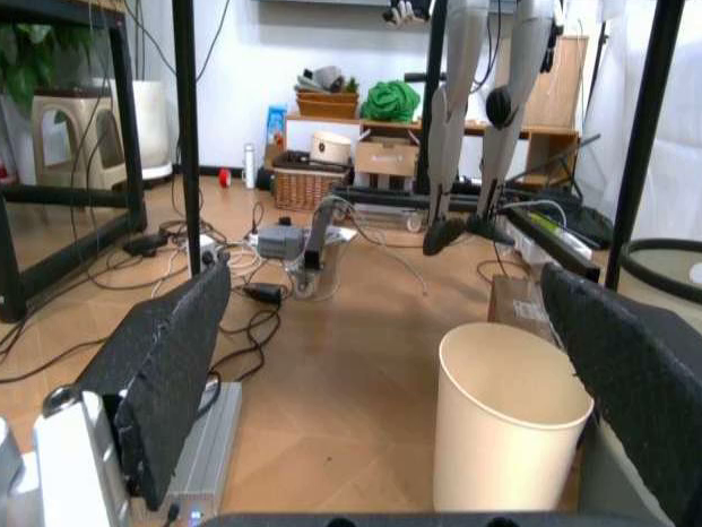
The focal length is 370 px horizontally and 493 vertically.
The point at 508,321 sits 0.803 metres from the camera.
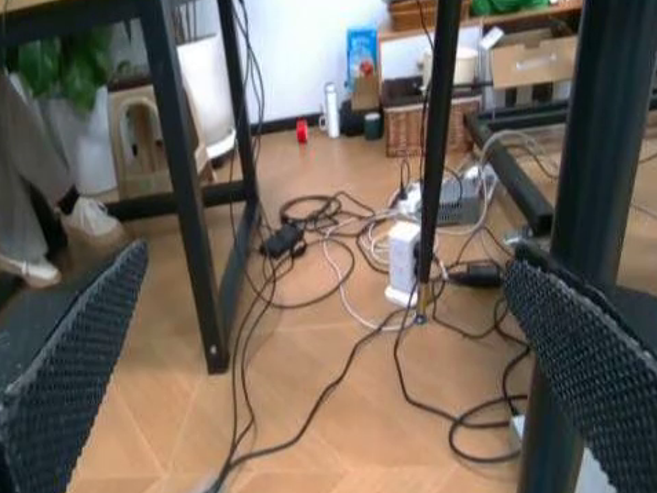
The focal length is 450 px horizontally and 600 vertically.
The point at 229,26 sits 1.531 metres from the camera.
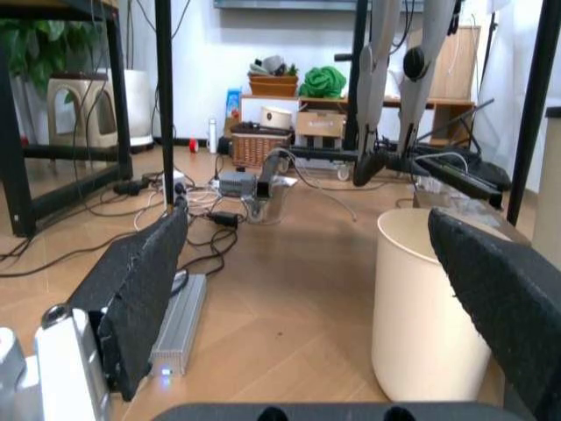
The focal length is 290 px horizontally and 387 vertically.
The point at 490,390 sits 0.570 metres from the camera.
